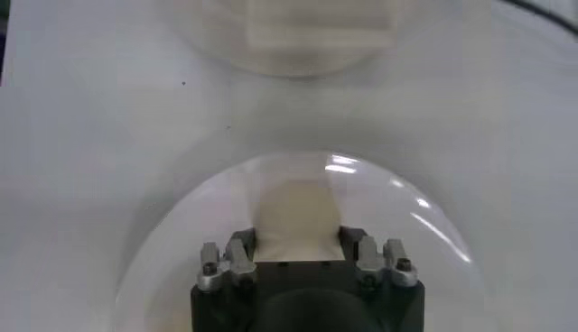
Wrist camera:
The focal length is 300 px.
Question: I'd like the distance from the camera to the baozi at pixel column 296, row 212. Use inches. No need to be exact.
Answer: approx. 9 inches

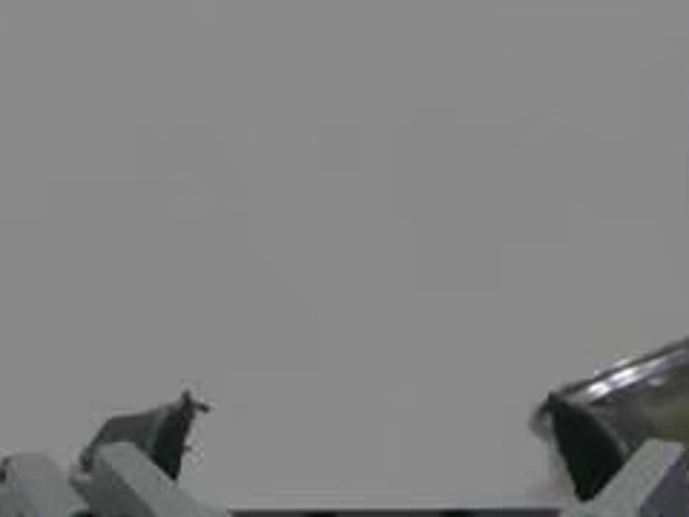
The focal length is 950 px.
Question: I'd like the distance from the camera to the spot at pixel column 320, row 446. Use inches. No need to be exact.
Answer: approx. 28 inches

